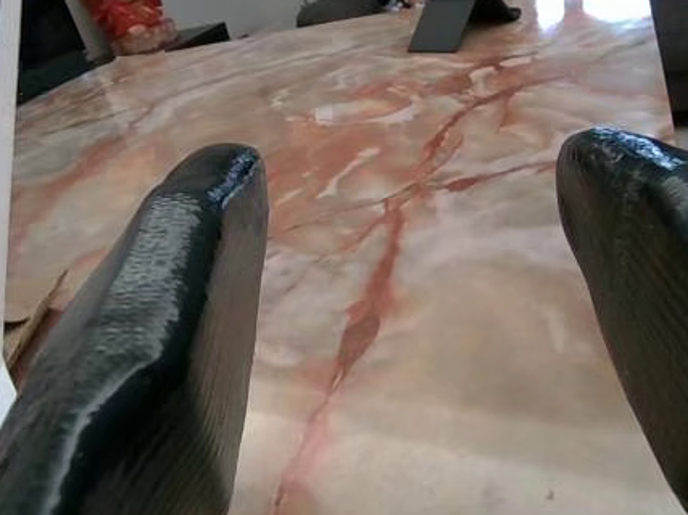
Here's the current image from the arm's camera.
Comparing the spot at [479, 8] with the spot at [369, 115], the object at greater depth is the spot at [479, 8].
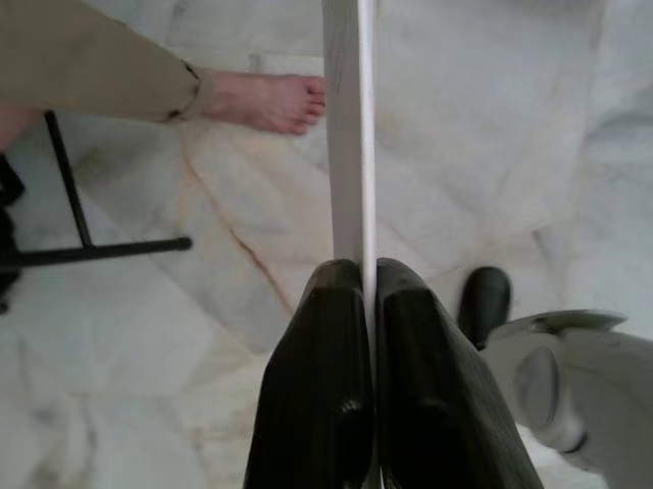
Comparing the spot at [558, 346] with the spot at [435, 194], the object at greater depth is the spot at [435, 194].
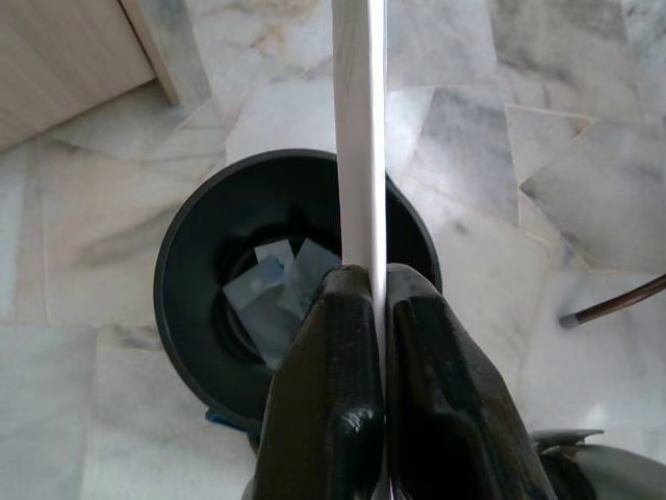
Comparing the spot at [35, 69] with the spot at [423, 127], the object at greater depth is the spot at [423, 127].
